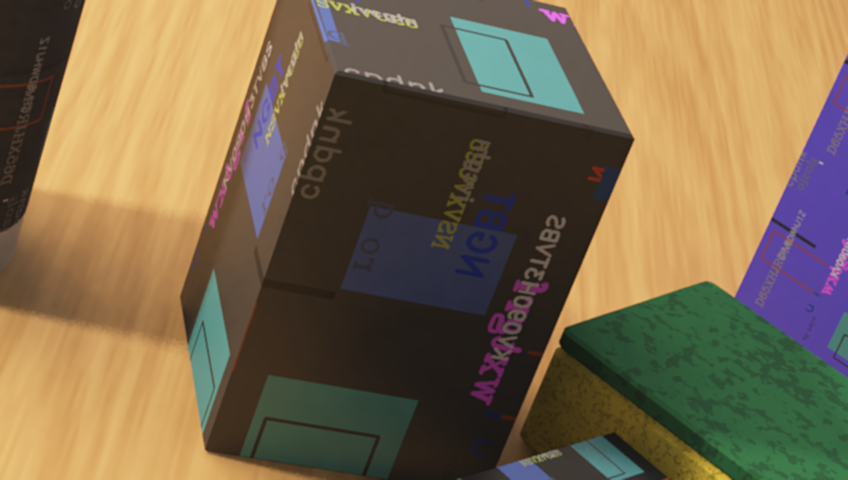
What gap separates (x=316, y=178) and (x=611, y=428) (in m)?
0.119

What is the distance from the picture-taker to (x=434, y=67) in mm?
530

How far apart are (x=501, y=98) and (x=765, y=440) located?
12.2 cm

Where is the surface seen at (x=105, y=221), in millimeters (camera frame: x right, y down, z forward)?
(-92, -5, 642)

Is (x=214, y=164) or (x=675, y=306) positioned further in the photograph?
(x=214, y=164)

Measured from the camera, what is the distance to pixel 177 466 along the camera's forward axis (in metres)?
0.552

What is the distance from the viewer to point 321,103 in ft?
1.693

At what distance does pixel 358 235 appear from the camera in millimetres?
534

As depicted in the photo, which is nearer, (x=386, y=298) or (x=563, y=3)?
(x=386, y=298)

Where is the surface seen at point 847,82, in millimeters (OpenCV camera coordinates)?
(126, -47, 665)

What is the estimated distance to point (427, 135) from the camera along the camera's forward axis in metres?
0.523

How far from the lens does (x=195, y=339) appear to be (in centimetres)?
59.1

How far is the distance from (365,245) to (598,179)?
0.191ft

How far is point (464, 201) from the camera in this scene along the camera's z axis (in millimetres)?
535

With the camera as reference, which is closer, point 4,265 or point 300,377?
point 300,377

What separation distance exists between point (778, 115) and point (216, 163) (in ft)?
0.915

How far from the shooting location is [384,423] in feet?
1.856
